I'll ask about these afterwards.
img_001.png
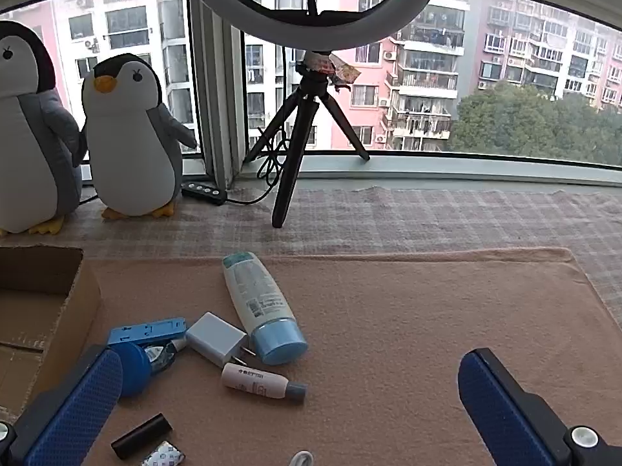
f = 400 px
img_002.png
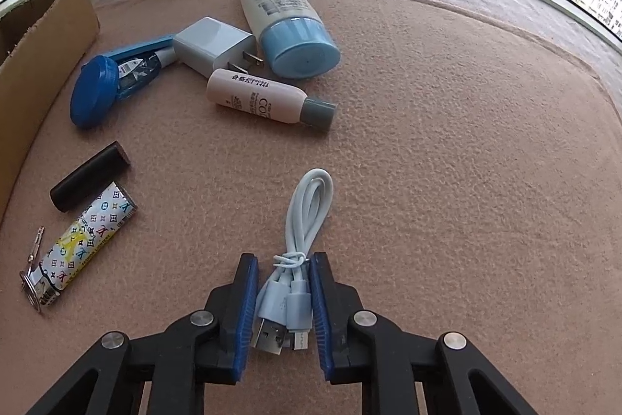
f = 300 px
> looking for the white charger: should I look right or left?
Left.
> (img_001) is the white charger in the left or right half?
Left.
